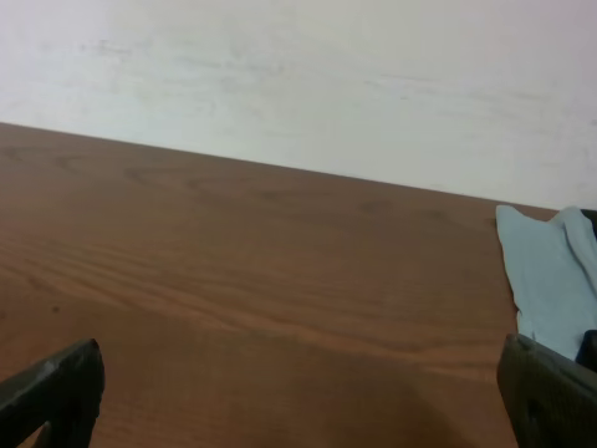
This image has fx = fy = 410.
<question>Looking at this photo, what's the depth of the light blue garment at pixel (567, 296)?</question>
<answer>Roughly 40.2 centimeters.</answer>
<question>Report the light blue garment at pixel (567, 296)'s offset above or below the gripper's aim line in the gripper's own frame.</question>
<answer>Down by 16.4 centimeters.</answer>
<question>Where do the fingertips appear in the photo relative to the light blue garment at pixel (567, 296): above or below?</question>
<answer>Below.</answer>
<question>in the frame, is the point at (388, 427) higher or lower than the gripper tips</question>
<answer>Lower.</answer>
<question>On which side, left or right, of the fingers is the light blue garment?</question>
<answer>Right.</answer>
